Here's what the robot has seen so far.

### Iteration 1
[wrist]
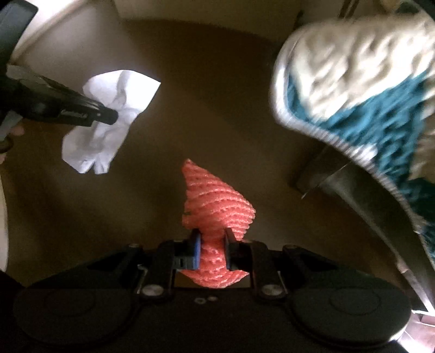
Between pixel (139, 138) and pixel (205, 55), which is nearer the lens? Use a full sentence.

For pixel (205, 55) versus pixel (139, 138), closer to the camera is pixel (139, 138).

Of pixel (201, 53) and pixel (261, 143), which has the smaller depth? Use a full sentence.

Of pixel (201, 53) and pixel (261, 143), the lower depth value goes to pixel (261, 143).

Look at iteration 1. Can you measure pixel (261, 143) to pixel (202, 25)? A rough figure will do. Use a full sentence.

The Euclidean distance from pixel (261, 143) to pixel (202, 25) measures 54 centimetres.


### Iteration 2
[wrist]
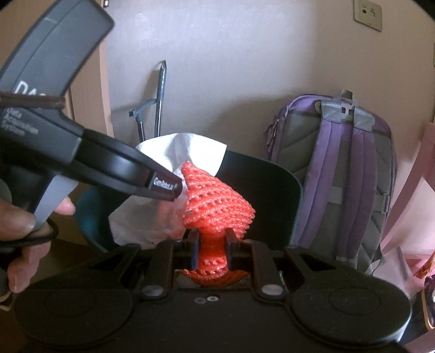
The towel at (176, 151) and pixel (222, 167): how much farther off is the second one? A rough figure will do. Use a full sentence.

Pixel (222, 167) is farther from the camera than the towel at (176, 151) by 10 centimetres.

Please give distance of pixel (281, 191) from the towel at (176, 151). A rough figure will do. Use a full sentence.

The distance of pixel (281, 191) from the towel at (176, 151) is about 15 centimetres.

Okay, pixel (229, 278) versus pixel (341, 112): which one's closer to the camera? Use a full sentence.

Of pixel (229, 278) and pixel (341, 112), the one in front from the camera's view is pixel (229, 278).

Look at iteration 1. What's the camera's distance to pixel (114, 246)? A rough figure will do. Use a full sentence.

Relative to the camera, pixel (114, 246) sits at a depth of 35 centimetres.

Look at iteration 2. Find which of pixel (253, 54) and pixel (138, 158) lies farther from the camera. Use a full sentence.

Of pixel (253, 54) and pixel (138, 158), the more remote from the camera is pixel (253, 54).

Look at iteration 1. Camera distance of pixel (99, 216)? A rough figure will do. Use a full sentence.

Looking through the camera, pixel (99, 216) is about 36 centimetres away.

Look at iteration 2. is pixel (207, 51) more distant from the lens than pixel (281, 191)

yes

